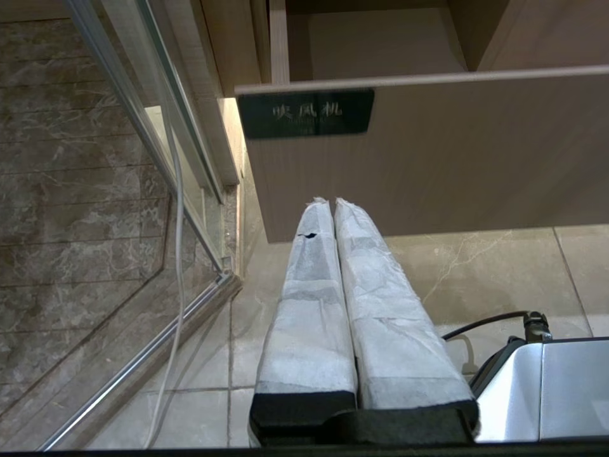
Operator: The spot at (13, 102) vs the spot at (275, 43), which is nearer the lens?
Robot: the spot at (275, 43)
Operator: What's the camera depth reading for the spot at (23, 90)?
Robot: about 764 millimetres
Operator: Can you tell me whether the spot at (211, 402) or the spot at (129, 209) is closer to the camera?
Robot: the spot at (211, 402)
Operator: Compute the depth of the spot at (177, 103) in camera coordinates.
Robot: about 470 millimetres
Operator: How far back from the lens is the spot at (559, 285)?
Robot: about 623 millimetres
Operator: Now find how far the spot at (211, 402) is from the spot at (23, 90).
Robot: about 684 millimetres
